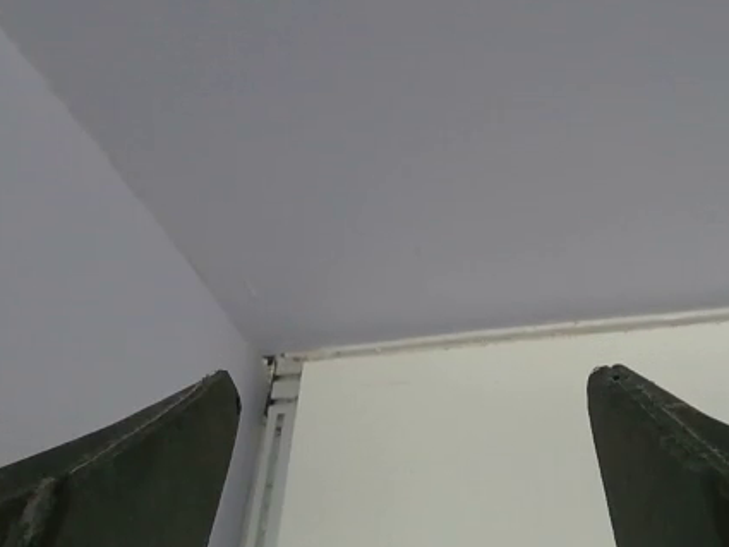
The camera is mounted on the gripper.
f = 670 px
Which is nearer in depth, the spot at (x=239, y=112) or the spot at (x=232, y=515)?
The spot at (x=239, y=112).

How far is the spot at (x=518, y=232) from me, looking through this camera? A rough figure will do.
23 in.

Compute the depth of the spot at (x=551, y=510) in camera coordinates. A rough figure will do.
22 in.

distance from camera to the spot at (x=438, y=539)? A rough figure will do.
23 in.

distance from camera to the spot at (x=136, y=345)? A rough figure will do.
22 in.

